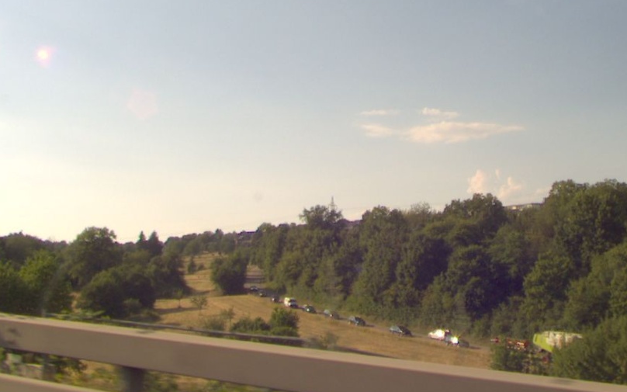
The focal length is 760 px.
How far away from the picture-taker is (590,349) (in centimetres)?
4255

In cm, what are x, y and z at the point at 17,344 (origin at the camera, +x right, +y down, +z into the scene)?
(-2054, 990, 5355)

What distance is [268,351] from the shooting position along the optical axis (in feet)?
220

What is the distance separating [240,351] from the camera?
67644 mm

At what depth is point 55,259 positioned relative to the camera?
2286 inches

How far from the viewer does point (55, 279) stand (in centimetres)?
5730

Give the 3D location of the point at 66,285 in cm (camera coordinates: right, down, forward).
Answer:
(-1853, 639, 5766)

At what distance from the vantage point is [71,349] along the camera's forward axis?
58.2 metres

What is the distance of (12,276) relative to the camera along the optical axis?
2175 inches

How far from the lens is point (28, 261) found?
5851 cm

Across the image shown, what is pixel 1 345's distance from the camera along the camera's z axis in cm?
5352
